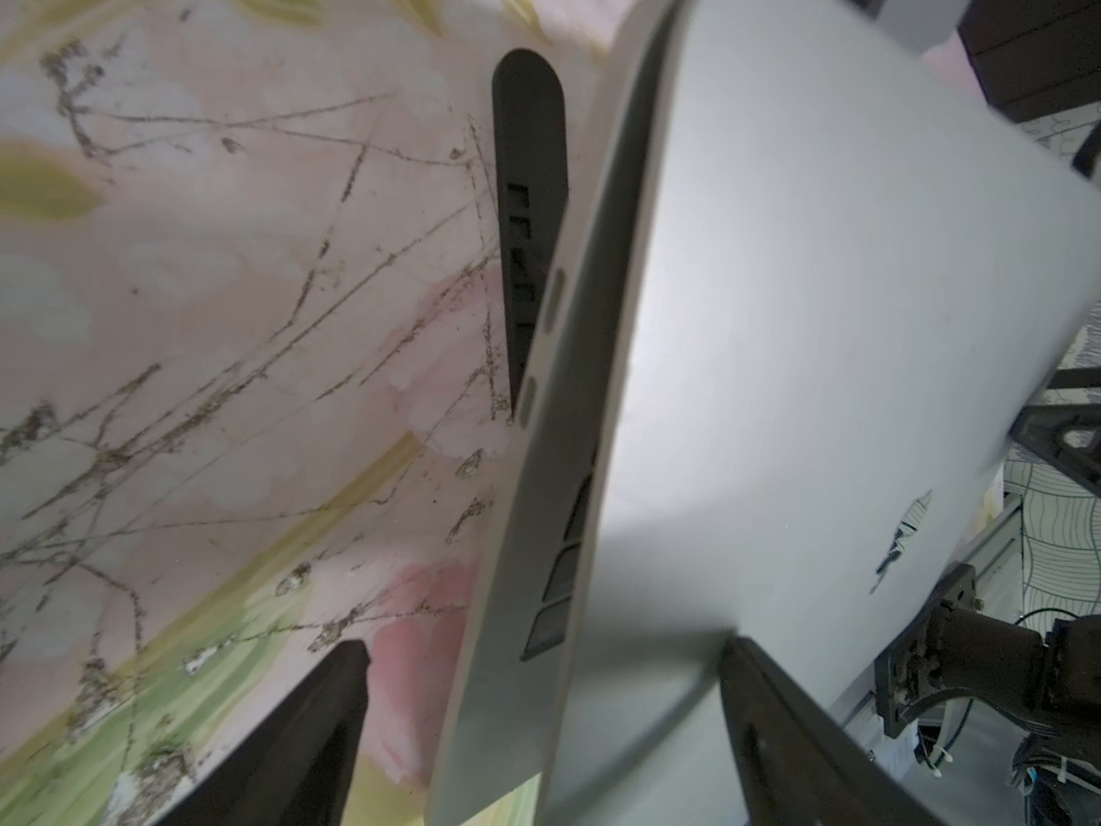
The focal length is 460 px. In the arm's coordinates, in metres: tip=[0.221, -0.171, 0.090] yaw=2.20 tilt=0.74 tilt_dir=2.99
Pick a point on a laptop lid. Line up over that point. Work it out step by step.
Laptop lid: at (823, 321)
Where the gripper would land: (546, 665)
Error right in the image ≈ 0.021 m
Error up in the image ≈ 0.061 m
Image right, in the arm's axes = (cos(yaw), sin(yaw)) = (cos(2.20), sin(2.20)) = (-0.589, 0.808)
Image up, in the arm's axes = (-sin(yaw), cos(yaw)) = (-0.808, -0.589)
Move = error right × image right + error up × image up = 0.021 × (-0.589, 0.808) + 0.061 × (-0.808, -0.589) = (-0.062, -0.019) m
Goal = tip + move = (0.221, -0.171) + (-0.062, -0.019) = (0.159, -0.190) m
Length of the move = √((-0.062)² + (-0.019)²) = 0.065 m
Already lined up (within 0.02 m)? 0.065 ≥ 0.02, so no
